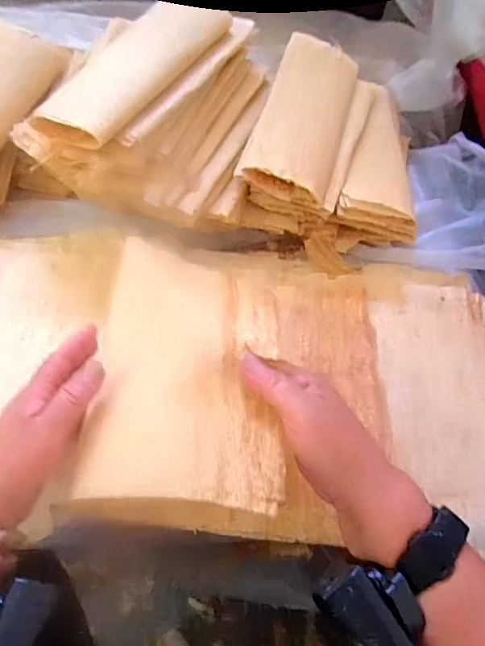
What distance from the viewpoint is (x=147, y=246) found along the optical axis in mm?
466

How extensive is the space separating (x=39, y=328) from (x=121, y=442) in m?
0.211

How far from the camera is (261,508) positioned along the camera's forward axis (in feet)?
0.981

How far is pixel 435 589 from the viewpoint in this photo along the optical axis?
10.75 inches

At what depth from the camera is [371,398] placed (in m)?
0.459

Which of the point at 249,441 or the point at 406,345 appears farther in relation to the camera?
the point at 406,345

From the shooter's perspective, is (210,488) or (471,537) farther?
(471,537)

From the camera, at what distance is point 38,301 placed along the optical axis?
0.494 meters

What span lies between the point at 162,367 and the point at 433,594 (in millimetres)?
232

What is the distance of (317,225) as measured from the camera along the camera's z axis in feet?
1.771

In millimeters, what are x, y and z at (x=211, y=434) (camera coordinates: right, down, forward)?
(-22, 79, 316)

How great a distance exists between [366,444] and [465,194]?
0.503m

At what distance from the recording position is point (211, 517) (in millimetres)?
391

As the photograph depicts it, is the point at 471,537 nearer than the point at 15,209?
Yes

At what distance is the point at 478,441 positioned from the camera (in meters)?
0.435

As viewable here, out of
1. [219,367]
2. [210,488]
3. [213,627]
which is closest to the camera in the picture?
[210,488]

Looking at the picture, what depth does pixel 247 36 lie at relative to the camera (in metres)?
0.553

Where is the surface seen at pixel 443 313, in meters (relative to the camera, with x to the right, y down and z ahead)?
(0.241, -0.011, 0.538)

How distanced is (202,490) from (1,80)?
1.764 feet

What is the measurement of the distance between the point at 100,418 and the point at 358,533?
0.206 metres

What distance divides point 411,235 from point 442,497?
0.310 m

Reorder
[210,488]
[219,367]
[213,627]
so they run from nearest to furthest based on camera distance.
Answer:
[210,488], [219,367], [213,627]

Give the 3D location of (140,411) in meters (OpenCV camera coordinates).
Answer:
(-0.076, 0.066, 0.335)
